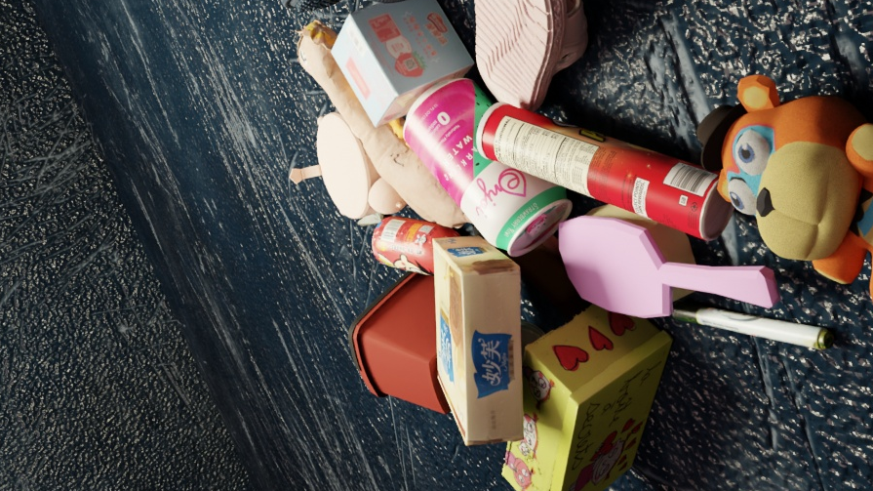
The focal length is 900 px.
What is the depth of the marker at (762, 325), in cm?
69.5
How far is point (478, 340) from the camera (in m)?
0.825
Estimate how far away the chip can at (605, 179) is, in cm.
70.8
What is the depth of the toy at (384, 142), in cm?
93.6
